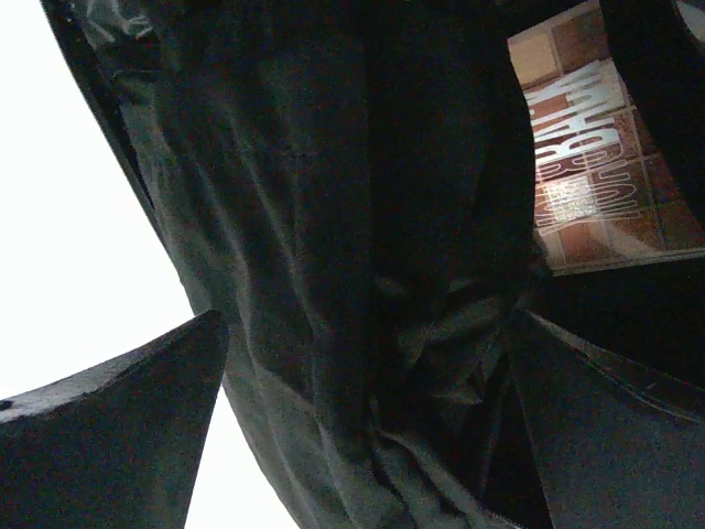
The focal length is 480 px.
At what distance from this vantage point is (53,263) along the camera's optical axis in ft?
1.667

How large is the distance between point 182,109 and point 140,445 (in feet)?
0.335

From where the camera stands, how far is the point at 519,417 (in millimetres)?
195

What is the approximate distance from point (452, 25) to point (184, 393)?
0.128 m

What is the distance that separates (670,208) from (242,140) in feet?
0.507

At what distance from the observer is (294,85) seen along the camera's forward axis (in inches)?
4.36

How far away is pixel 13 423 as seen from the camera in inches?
2.67

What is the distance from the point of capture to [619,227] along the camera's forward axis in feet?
0.609

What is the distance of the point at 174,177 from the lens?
16.9 centimetres

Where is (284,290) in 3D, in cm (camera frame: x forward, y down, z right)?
(14.3, 0.8, -2.0)

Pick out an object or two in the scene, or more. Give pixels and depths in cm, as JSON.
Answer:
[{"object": "brown printed packet", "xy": [603, 154], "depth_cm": 17.9}]

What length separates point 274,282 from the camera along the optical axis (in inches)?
5.70

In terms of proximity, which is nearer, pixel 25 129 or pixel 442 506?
pixel 442 506

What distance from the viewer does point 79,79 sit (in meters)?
0.378

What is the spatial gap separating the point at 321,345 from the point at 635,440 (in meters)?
0.072

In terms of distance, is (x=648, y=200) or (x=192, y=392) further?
(x=648, y=200)

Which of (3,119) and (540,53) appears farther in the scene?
(3,119)

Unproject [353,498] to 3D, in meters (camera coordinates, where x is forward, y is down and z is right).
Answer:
(0.136, 0.067, 0.000)
